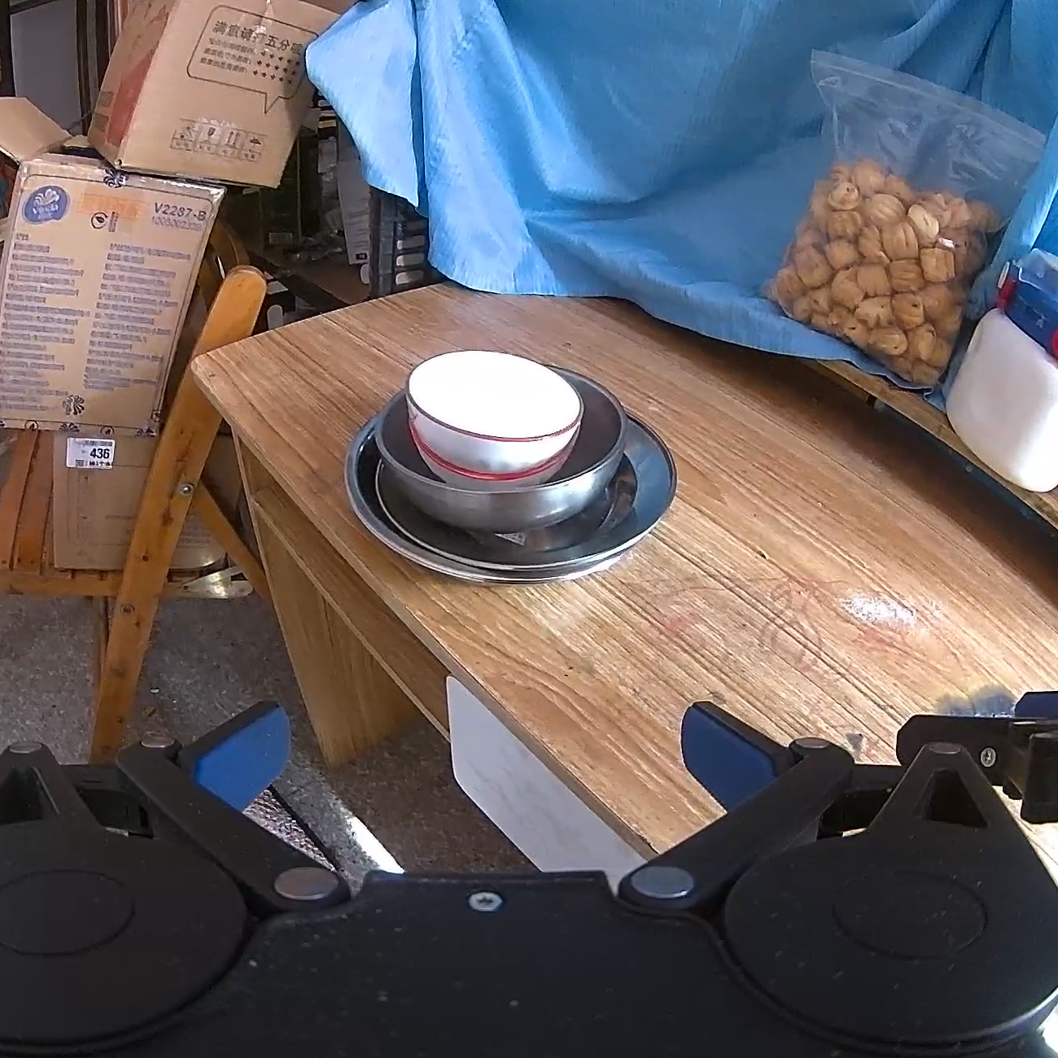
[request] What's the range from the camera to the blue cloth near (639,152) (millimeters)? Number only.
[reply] 461
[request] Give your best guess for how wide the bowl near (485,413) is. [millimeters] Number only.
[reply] 82
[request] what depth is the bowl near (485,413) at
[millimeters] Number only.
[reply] 274
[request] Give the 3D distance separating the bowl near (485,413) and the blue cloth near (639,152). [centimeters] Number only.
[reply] 39.2
